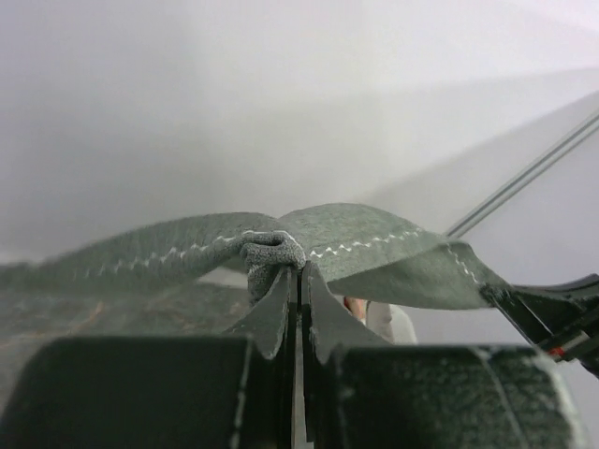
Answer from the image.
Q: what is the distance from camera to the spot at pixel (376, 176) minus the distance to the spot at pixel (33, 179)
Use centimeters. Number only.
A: 25.0
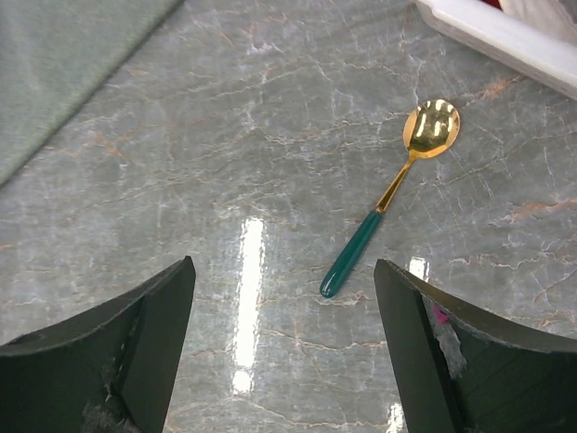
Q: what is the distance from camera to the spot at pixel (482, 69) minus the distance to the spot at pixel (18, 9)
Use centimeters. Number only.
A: -11.7
